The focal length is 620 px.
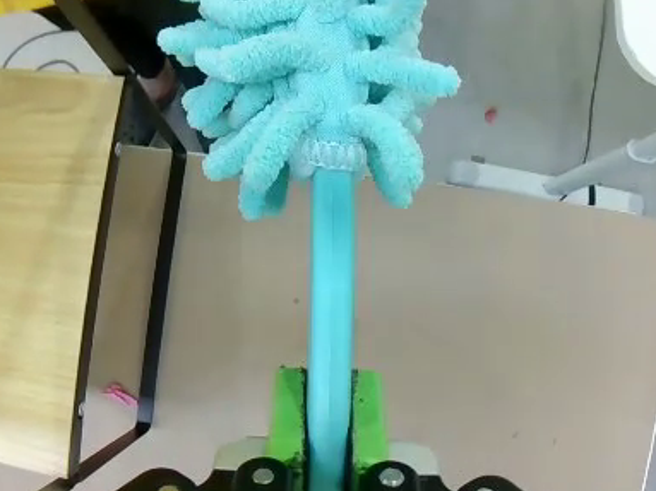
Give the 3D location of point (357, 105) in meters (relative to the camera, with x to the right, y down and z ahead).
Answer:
(0.007, -0.030, 0.133)

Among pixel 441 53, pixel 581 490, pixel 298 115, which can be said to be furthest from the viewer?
pixel 441 53

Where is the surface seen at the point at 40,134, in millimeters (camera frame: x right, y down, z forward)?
(-142, -55, 284)

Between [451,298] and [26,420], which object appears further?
[451,298]

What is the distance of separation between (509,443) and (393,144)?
0.34 metres

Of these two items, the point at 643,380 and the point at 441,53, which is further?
the point at 441,53

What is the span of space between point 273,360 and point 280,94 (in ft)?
1.04

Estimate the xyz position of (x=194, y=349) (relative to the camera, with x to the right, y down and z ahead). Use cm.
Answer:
(-9.4, 7.4, 43.2)

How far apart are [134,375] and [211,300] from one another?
81mm

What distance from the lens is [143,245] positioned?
442 millimetres

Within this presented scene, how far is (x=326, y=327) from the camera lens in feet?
0.45

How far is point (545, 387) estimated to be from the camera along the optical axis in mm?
413

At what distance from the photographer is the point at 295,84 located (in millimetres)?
132

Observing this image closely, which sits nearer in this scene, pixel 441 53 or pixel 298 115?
pixel 298 115

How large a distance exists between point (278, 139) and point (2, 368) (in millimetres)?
227

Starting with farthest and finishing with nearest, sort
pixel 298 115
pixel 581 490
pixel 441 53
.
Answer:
pixel 441 53 → pixel 581 490 → pixel 298 115

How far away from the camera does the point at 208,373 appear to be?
0.43 metres

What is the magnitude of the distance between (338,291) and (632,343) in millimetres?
354

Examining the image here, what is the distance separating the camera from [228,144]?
13.7 cm

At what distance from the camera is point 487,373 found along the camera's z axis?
417mm

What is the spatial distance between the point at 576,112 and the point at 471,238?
0.85 metres

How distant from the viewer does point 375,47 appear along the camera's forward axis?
136 millimetres

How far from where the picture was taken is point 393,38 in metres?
0.13
